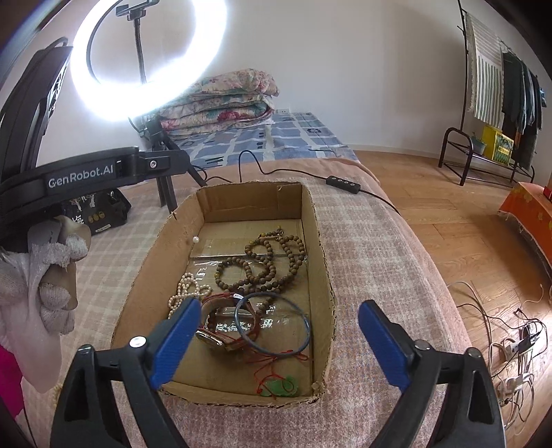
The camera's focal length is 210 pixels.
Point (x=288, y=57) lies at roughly 41.7 inches from the camera.
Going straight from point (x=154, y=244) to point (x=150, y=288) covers 2.0 inches.
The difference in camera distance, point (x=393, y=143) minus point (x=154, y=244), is 49.3 inches.
